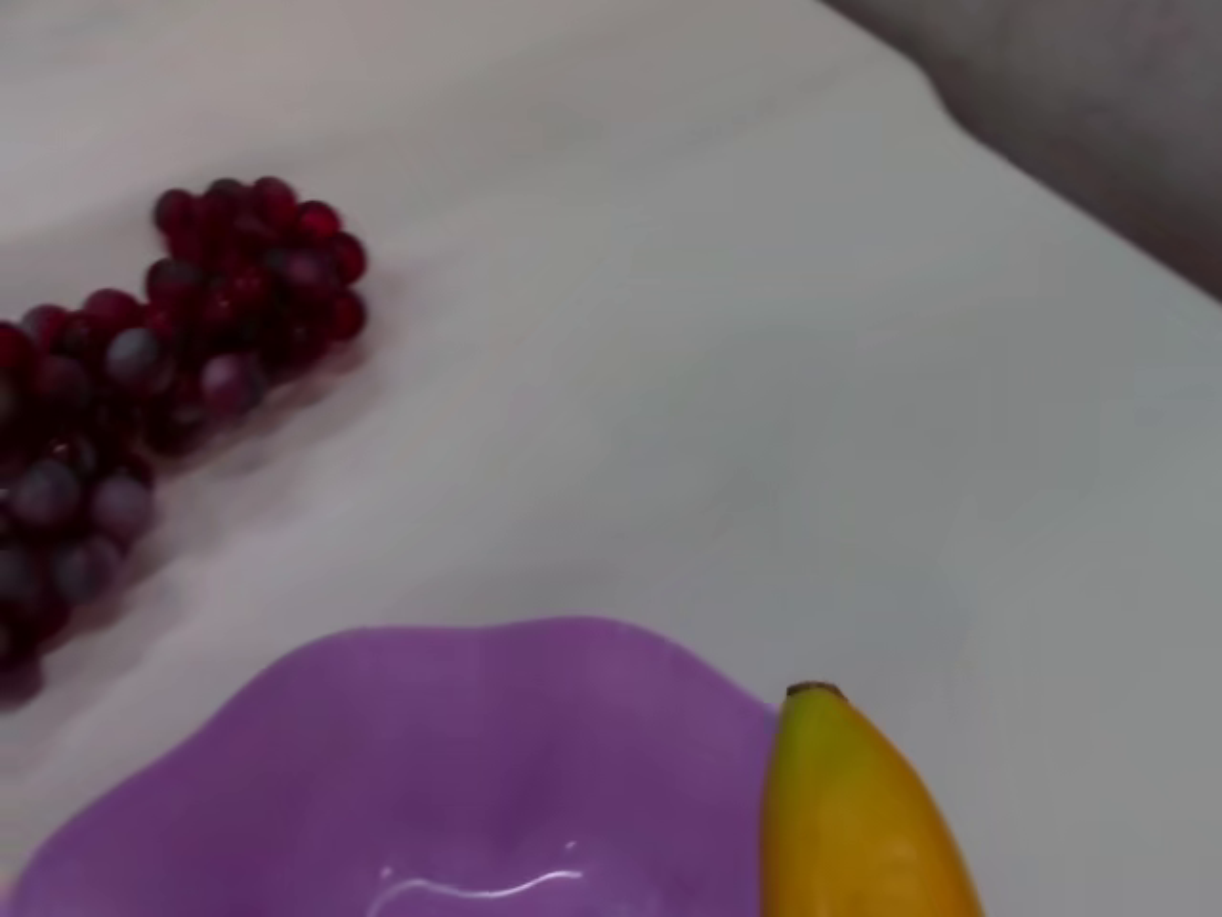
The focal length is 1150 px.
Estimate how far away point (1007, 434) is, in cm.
41.9
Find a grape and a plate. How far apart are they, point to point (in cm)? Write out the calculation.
Grape: pixel (144, 371), depth: about 33.6 cm
Plate: pixel (422, 765), depth: about 28.9 cm
Difference across the image: about 13.5 cm
Depth difference = 33.6 - 28.9 = 4.7 cm
Distance = sqrt(difference across the image^2 + depth difference^2) = sqrt(13.5^2 + 4.7^2) = 14.3 cm
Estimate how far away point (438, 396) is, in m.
0.400
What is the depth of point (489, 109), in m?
0.501
